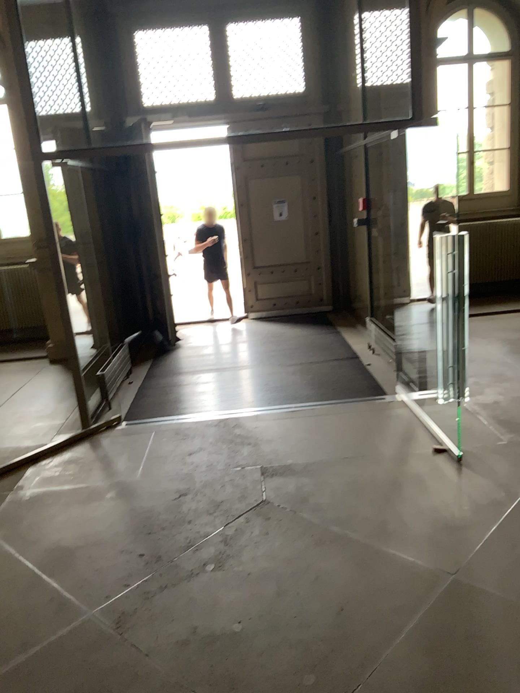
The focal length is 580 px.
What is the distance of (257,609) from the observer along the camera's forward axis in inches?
107

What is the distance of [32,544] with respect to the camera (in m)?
3.43

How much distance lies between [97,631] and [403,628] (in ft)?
4.56

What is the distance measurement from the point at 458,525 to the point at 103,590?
1943mm

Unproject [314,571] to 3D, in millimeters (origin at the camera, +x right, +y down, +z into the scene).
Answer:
(271, 1158, 2949)

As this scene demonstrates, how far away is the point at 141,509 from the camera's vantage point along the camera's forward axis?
370 cm

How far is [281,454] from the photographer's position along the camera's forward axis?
4289 millimetres

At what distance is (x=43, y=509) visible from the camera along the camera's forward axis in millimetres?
3812

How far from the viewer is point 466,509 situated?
338 centimetres

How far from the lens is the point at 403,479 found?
3.79 metres

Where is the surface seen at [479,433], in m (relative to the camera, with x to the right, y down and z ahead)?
(1.66, 0.67, 4.38)

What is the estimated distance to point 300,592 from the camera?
2801 mm

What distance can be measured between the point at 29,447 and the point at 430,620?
11.2ft

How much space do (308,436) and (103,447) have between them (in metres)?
1.68

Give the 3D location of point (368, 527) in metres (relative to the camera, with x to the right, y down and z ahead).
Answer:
(0.61, 1.04, 3.28)

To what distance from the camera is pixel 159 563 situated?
3133mm

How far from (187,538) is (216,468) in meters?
0.86
